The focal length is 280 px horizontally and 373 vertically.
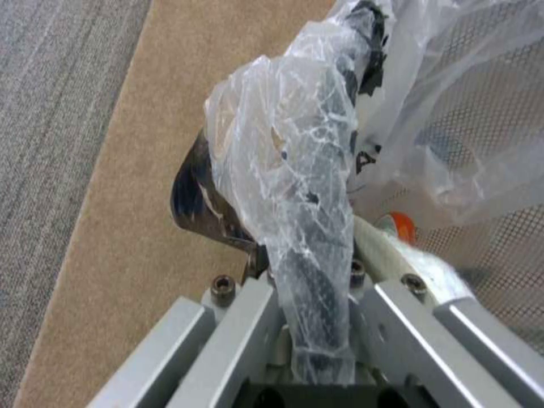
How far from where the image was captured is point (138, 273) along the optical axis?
0.443m

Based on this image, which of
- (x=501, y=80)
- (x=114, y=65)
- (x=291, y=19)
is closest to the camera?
(x=501, y=80)

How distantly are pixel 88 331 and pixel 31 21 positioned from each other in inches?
20.58

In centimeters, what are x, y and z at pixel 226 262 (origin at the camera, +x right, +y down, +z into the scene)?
(-7.4, 7.0, 47.3)

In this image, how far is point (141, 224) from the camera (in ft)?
1.546

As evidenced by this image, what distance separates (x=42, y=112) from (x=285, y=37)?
0.522m

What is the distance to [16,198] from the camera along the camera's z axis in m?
0.455

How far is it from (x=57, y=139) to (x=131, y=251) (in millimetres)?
222

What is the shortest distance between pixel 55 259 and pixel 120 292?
10.9 cm

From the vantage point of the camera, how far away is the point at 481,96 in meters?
0.181

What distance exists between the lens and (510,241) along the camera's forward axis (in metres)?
0.194

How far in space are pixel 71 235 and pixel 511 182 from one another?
552mm

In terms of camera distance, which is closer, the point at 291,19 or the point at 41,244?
the point at 41,244

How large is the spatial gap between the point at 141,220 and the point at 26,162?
8.48 inches

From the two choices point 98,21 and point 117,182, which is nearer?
point 117,182

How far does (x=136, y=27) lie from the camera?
627 millimetres

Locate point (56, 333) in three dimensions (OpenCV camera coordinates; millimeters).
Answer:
(-305, 136, 395)

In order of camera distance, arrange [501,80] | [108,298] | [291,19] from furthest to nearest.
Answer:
[291,19] > [108,298] > [501,80]

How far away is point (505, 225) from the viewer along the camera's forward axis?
19.4 cm

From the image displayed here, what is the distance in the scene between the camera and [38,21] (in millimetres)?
587

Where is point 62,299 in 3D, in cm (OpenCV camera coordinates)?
(-31.0, 10.3, 41.1)

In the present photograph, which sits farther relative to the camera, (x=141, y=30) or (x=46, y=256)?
(x=141, y=30)

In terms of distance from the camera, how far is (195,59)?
2.007ft
